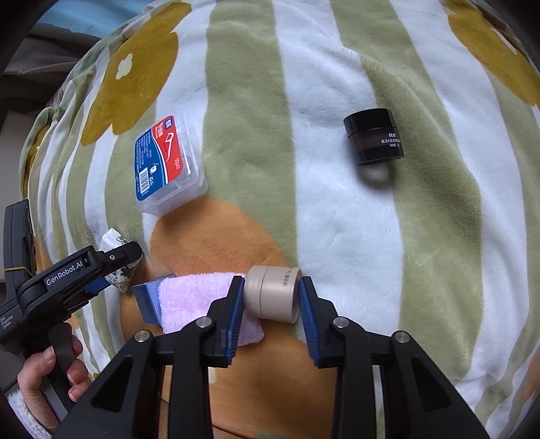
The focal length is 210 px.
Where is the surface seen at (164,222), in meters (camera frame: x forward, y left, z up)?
(0.165, 0.091, 0.008)

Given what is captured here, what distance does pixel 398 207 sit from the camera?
0.112 meters

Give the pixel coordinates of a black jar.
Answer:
(373, 137)

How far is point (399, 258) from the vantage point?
0.109 metres

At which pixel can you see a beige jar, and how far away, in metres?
(272, 292), 0.108 metres

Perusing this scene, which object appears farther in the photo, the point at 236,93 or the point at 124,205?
the point at 124,205

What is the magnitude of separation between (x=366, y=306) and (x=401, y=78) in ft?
0.560

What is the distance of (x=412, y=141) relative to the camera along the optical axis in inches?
4.09

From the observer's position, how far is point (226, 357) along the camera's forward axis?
0.215 ft

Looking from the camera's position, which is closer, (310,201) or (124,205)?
(310,201)

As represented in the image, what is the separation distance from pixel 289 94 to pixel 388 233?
0.402 ft

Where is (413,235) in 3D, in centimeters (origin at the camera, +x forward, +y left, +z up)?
(10.6, -8.9, -0.2)

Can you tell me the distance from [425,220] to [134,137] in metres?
0.283

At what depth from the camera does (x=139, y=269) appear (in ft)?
0.599

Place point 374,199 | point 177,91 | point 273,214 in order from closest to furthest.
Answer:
1. point 374,199
2. point 273,214
3. point 177,91

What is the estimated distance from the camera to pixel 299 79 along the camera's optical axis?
13.0 cm

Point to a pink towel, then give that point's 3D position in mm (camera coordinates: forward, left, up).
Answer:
(192, 297), at (134, 54, -46)

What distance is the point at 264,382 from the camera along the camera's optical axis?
0.453 ft

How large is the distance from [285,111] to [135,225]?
0.172m

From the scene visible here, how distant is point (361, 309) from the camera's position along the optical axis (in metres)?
0.115
